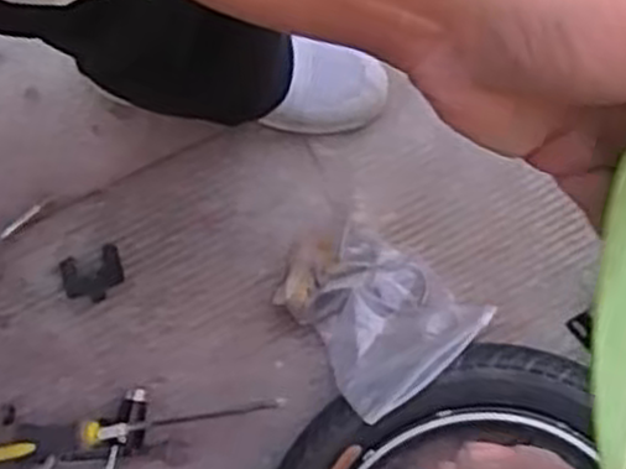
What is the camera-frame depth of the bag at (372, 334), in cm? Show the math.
Edge pixels: (307, 244), (433, 381)
Actual size across the line of sight ≈ 15.0 cm
Apparent size = √((433 - 307)² + (381 - 244)²) = 186 px
Focal length ≈ 940 px
Depth = focal length · actual size / apparent size = 940 · 15.0 / 186 = 75.8 cm
